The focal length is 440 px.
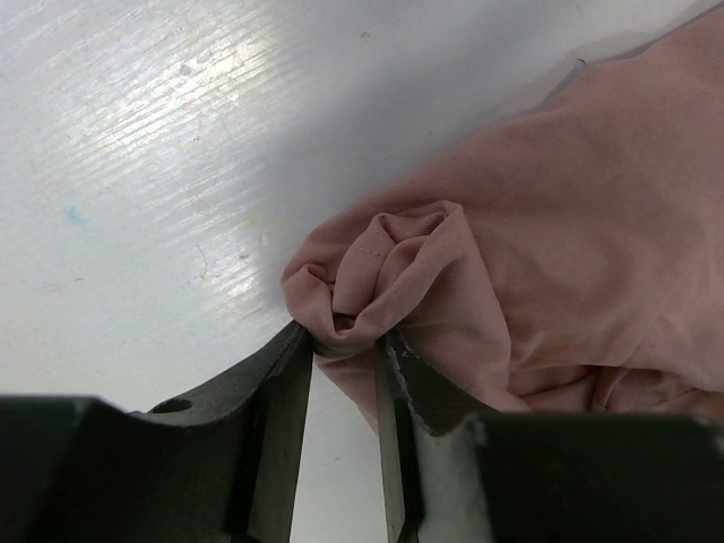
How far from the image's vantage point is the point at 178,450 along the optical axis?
4.6 cm

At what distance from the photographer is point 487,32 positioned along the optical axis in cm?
12.3

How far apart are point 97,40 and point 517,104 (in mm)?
119

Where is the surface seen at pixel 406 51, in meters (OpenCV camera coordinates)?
(0.013, -0.063, 0.124)

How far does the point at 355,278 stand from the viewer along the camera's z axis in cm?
13.6

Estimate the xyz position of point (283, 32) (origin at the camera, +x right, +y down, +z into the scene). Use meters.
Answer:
(-0.021, -0.065, 0.119)

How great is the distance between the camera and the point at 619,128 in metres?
0.128

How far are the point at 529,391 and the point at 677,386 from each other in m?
0.057

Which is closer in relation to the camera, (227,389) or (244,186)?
(227,389)

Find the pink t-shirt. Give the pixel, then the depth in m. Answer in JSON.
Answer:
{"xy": [554, 215], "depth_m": 0.139}

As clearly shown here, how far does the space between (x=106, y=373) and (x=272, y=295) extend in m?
0.071

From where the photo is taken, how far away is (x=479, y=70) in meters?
0.127

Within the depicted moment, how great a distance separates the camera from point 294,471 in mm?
113

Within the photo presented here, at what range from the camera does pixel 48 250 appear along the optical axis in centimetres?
14.1

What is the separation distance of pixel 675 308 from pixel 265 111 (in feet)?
0.500

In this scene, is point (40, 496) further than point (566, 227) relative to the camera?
No

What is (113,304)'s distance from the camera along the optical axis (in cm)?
15.2

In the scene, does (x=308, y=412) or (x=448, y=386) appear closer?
(x=448, y=386)
